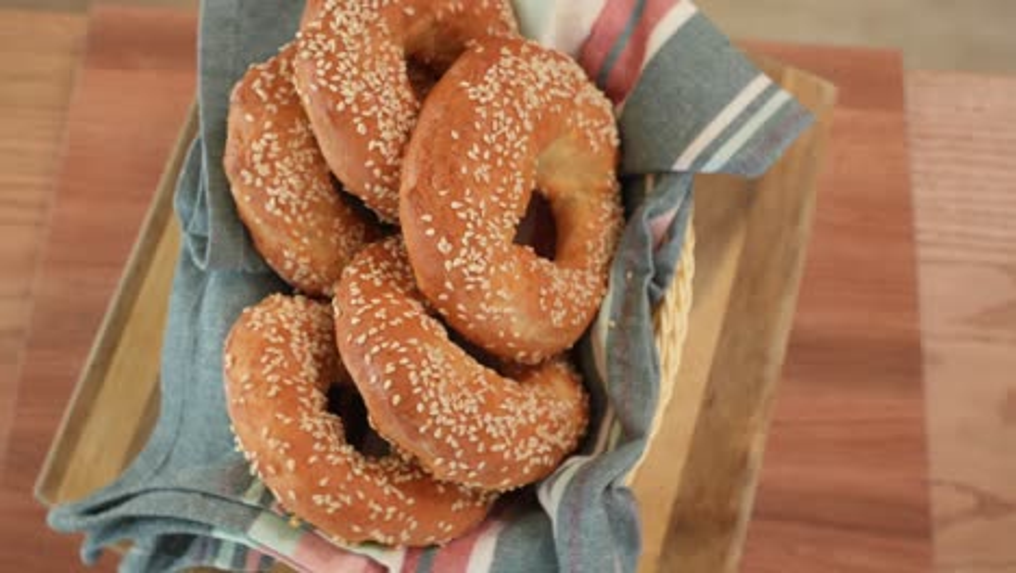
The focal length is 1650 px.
Input: Is the width of the sesame seed bagel at <491, 192> above 3cm? Reply YES or NO.
Output: YES
Input: how far away is the sesame seed bagel at <491, 192> from the camera in this shot
Use centimeters. Roughly is fine.
Output: Around 56cm.
